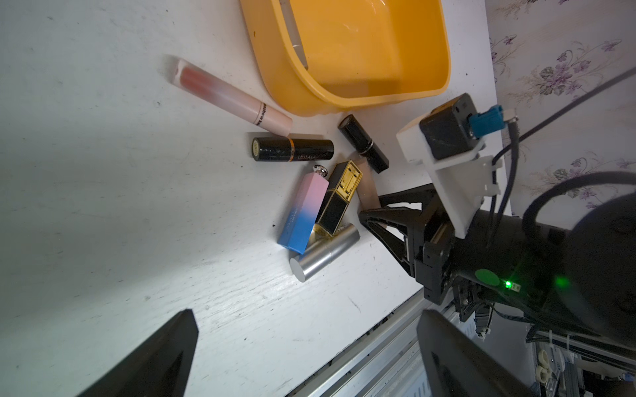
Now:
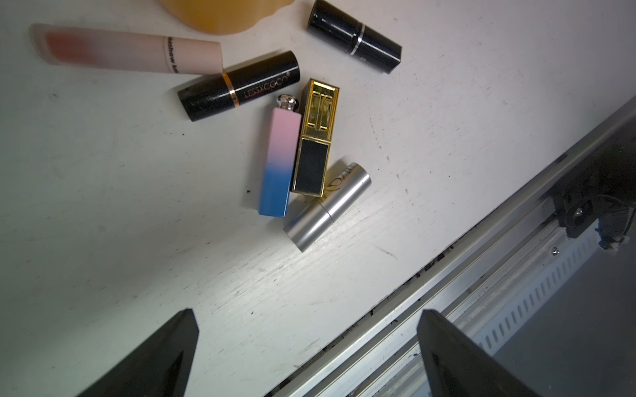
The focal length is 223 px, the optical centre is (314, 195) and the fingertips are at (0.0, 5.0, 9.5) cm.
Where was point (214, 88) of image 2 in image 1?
[283, 146]
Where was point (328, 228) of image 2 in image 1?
[321, 271]
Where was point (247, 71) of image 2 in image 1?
[305, 142]
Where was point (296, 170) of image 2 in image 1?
[321, 214]
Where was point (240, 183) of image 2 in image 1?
[270, 218]
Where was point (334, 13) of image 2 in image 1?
[358, 127]
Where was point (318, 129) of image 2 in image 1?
[344, 191]
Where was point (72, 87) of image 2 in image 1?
[174, 103]
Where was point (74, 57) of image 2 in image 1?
[193, 87]
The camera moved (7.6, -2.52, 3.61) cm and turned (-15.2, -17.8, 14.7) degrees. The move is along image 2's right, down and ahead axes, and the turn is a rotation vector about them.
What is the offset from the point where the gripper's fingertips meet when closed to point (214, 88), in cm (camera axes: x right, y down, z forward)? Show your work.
Same point in image 1: (283, 146)
Lens distortion: small
Without the rotation = (283, 146) rotated by (15.2, 17.8, -14.7) degrees = (332, 81)
Shift in x = 332 − 214 = 118 px
Pixels from centre = 332 − 314 = 18 px
Depth = (focal length × move right − pixels from centre × move ahead) ÷ shift = (223 × 7.6 − 18 × 3.61) ÷ 118 = (1694.8 − 64.98) ÷ 118 = 1629.82 ÷ 118 = 13.8 cm
Right of the camera ≈ -6.1 cm
Down from the camera ≈ -6.2 cm
From the fingertips = (right, down, depth) − fingertips = (-6.1, -6.2, 13.8) − (0.0, 5.0, 9.5) = (-6.1, -11.2, 4.3) cm
Between the fingers? no
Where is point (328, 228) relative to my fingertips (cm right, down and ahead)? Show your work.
Same point in image 1: (321, 271)
Lens distortion: small
Without the rotation = (321, 271) rotated by (15.2, 17.8, -14.7) degrees = (403, 199)
Shift in x = 403 − 328 = 75 px
Pixels from centre = 403 − 314 = 89 px
Depth = (focal length × move right − pixels from centre × move ahead) ÷ shift = (223 × 7.6 − 89 × 3.61) ÷ 75 = (1694.8 − 321.29) ÷ 75 = 1373.51 ÷ 75 = 18.3 cm
Right of the camera ≈ 1.2 cm
Down from the camera ≈ 2.5 cm
From the fingertips = (right, down, depth) − fingertips = (1.2, 2.5, 18.3) − (0.0, 5.0, 9.5) = (1.2, -2.5, 8.8) cm
Between the fingers? no
